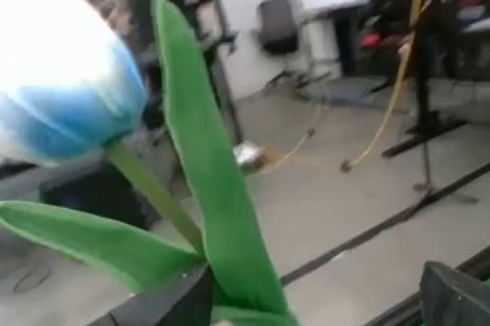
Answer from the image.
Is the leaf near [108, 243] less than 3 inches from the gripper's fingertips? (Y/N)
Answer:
Y
